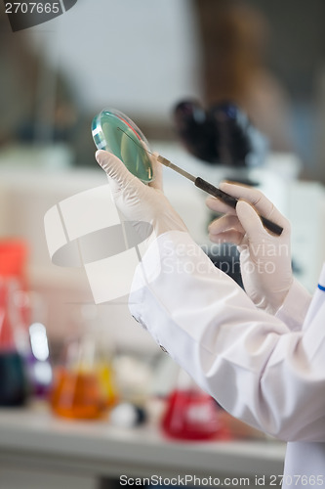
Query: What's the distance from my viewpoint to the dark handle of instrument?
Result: 110.9 cm.
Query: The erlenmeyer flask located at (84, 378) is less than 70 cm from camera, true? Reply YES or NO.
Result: NO.
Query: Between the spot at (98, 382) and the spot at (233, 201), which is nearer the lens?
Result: The spot at (233, 201).
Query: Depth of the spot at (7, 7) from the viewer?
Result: 114.0 cm.
